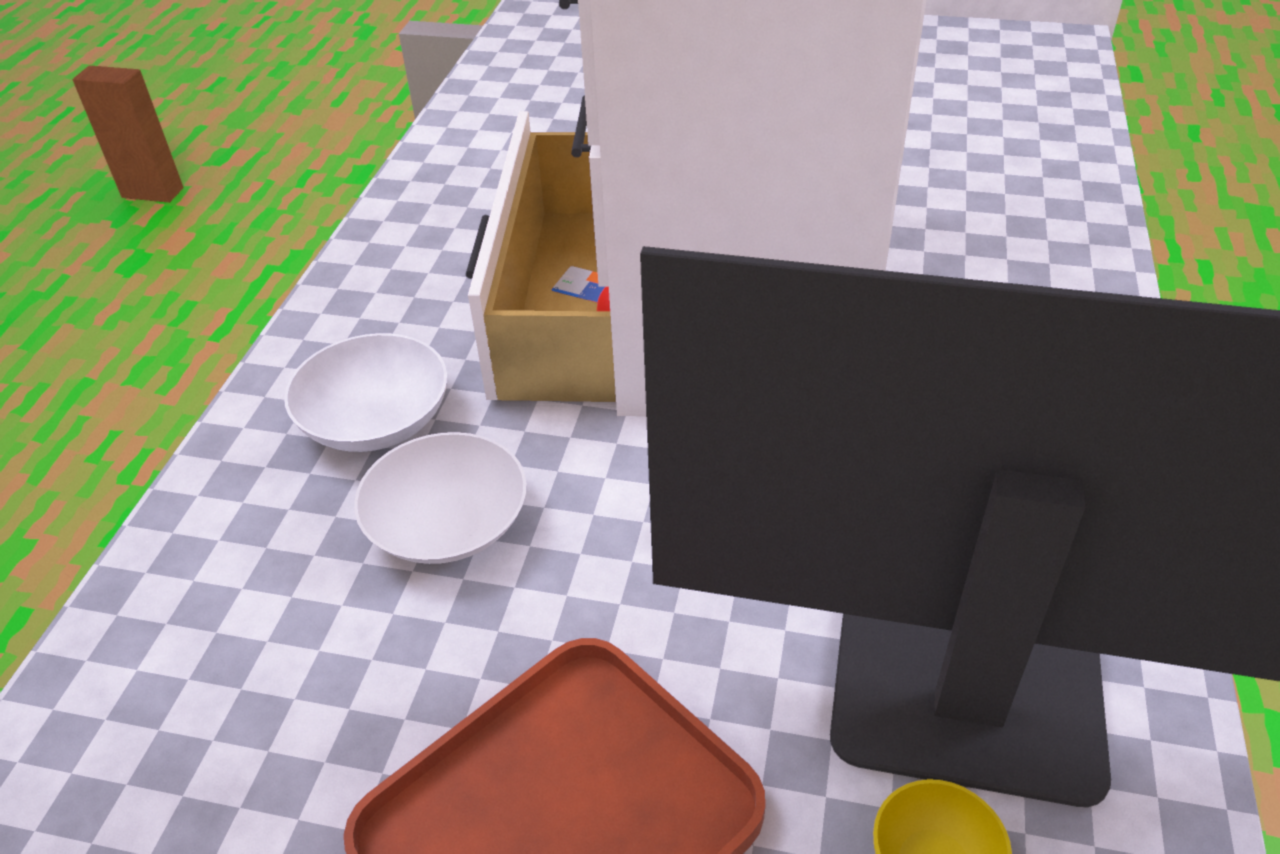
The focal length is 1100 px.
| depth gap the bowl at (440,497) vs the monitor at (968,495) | 0.348 m |
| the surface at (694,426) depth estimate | 0.777 m |
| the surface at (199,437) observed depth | 1.193 m |
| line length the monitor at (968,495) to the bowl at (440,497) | 0.553 m |
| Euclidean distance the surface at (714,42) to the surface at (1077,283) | 0.660 m |
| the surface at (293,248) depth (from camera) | 3.043 m |
